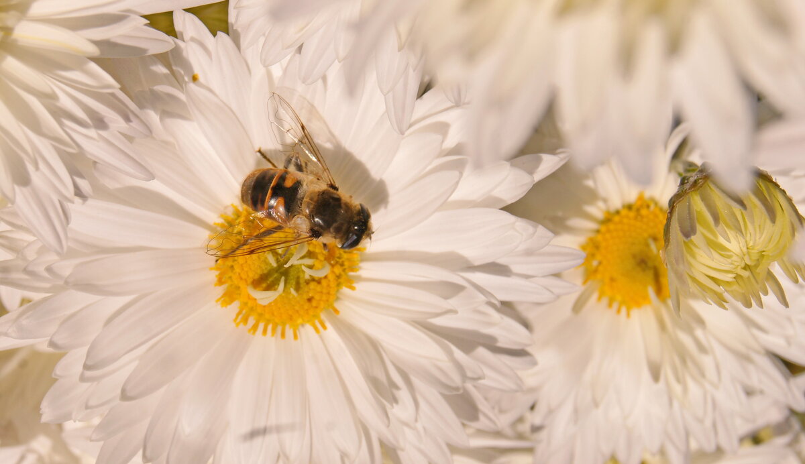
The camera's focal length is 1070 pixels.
**Estimate how far from the lens the white petal at <141, 271> is. Report lengths in mm.**
approx. 98 mm

**I'd like the distance from the camera to the orange-yellow disc florets at <282, 281>. Report lengths in mm.**
approx. 103 mm

**How far back from the lens is the spot at pixel <620, 222>? Report lengths in mm.**
approx. 113 mm

**Give me the range from the camera to the spot at pixel <4, 277>. Report lengths in mm.**
approx. 95 mm

